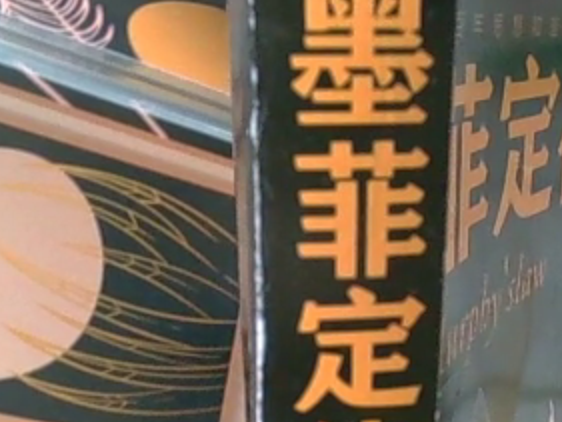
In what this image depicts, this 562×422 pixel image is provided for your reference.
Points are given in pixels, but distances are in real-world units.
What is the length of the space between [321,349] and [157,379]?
0.843m

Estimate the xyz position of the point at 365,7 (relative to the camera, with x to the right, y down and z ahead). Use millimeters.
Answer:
(5, -13, 52)

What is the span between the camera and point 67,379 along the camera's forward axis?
833 millimetres

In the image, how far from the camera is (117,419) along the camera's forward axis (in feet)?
2.751

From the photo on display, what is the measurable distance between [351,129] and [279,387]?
1.9 centimetres

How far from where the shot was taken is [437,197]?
55 millimetres

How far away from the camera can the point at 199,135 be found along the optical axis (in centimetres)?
98.2

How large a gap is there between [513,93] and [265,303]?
0.074m

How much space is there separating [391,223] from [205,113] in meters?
0.928

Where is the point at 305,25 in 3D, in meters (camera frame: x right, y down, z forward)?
(0.002, -0.012, 0.051)

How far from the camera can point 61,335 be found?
0.846m

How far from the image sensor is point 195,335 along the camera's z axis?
0.900 metres

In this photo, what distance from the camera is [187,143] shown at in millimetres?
973

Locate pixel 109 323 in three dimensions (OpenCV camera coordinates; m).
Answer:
(-0.188, 0.124, 0.869)

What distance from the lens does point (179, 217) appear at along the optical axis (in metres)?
0.940

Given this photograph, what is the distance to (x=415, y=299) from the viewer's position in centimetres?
5.6
